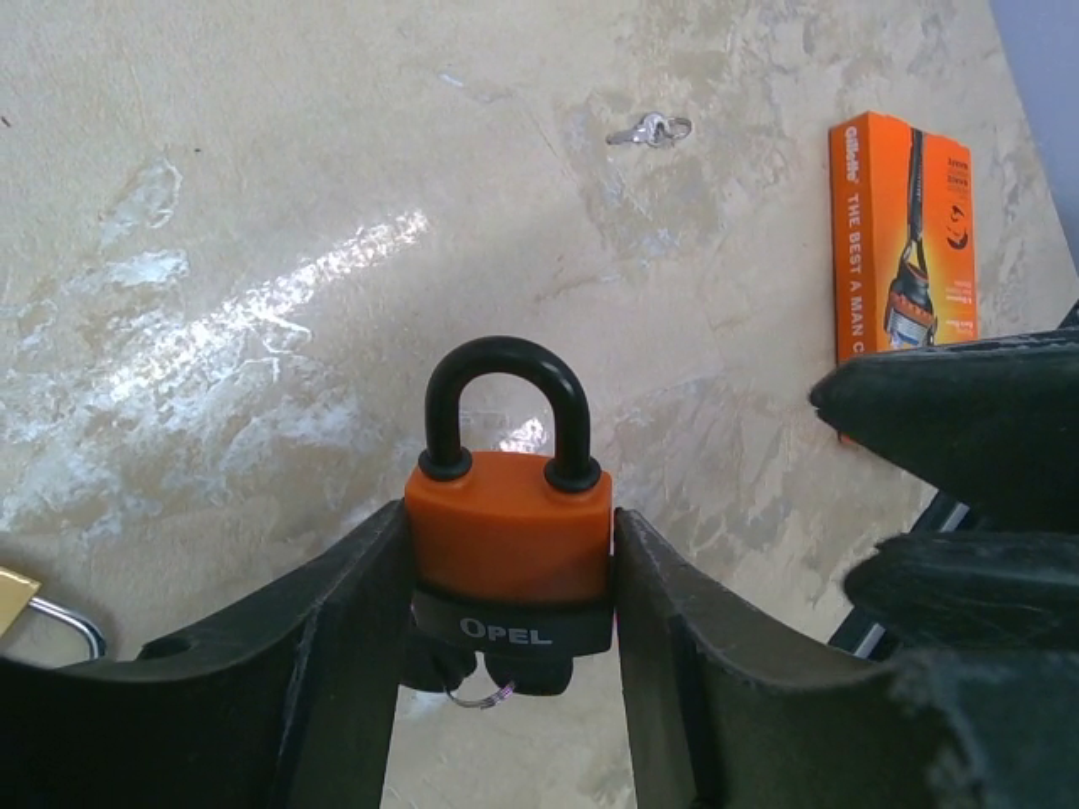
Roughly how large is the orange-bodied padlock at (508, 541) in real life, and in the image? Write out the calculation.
Actual span ≈ 6.5 cm
Endpoints: (506, 337), (510, 656)
Apparent span = √((510 − 506)² + (656 − 337)²) = 319 px
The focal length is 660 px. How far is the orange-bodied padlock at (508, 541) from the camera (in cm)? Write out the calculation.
Distance from the camera = focal length × actual span ÷ apparent span = 660 × 6.5 ÷ 319 = 13.4 cm
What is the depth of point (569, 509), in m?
0.13
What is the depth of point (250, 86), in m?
0.21
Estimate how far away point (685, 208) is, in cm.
30.7
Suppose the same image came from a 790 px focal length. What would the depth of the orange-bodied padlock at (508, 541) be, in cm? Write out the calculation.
Distance from the camera = focal length × actual span ÷ apparent span = 790 × 6.5 ÷ 319 = 16.1 cm
